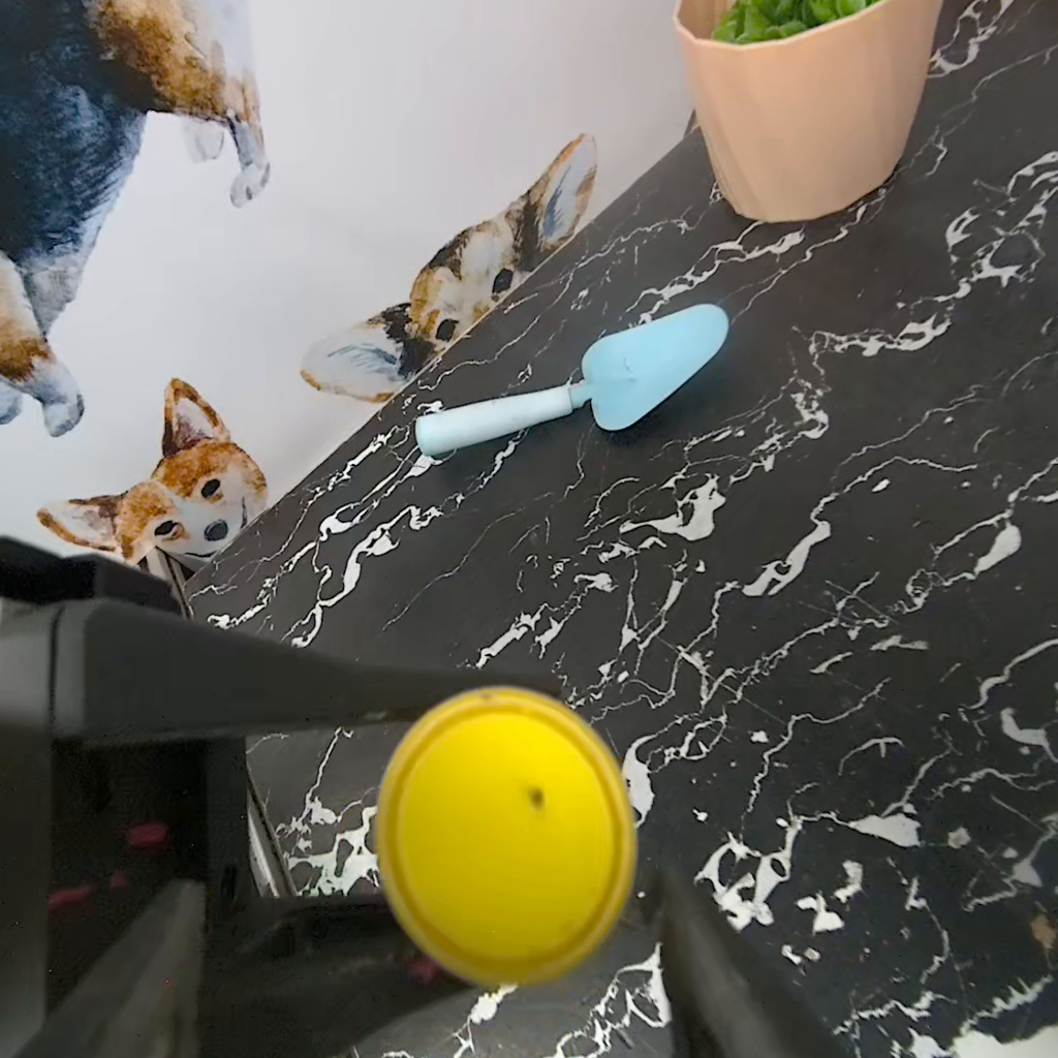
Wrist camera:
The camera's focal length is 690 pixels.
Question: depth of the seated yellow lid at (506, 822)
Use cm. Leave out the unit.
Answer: 9.0

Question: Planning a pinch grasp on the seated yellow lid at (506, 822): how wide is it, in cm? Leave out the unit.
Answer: 3.3

